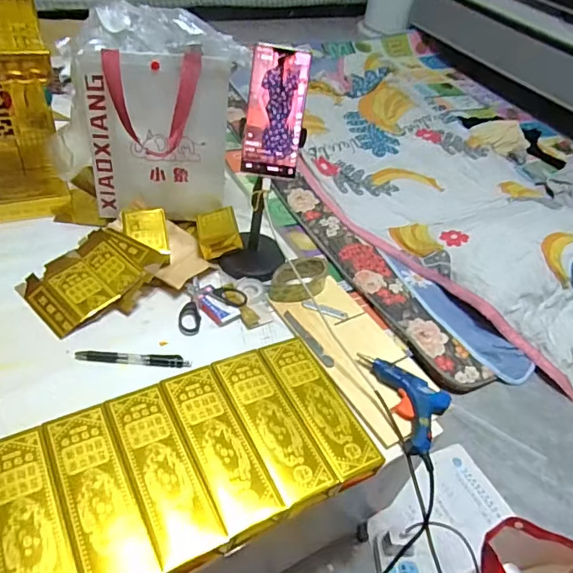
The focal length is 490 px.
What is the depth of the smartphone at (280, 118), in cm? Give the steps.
Opposite edges: (283, 45), (266, 176)
Physical size across the view ~ 16.7 cm
Size in pixels = sqrt((283 - 266)**2 + (176 - 45)**2) = 132 px
Distance from the camera = focal length * physical size / size in pixels = 490 * 16.7 / 132 = 62.0 cm
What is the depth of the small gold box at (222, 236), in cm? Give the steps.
Opposite edges: (206, 212), (219, 257)
Physical size across the view ~ 7.7 cm
Size in pixels = sqrt((219 - 206)**2 + (257 - 212)**2) = 47 px
Distance from the camera = focal length * physical size / size in pixels = 490 * 7.7 / 47 = 80.3 cm
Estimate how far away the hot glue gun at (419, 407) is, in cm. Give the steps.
Opposite edges: (376, 358), (425, 455)
Physical size across the view ~ 14.1 cm
Size in pixels = sqrt((425 - 376)**2 + (455 - 358)**2) = 109 px
Distance from the camera = focal length * physical size / size in pixels = 490 * 14.1 / 109 = 63.4 cm
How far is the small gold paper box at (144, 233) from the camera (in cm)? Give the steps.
Opposite edges: (161, 208), (161, 255)
Physical size across the view ~ 7.3 cm
Size in pixels = 255 - 208 = 47 px
Distance from the camera = focal length * physical size / size in pixels = 490 * 7.3 / 47 = 76.1 cm
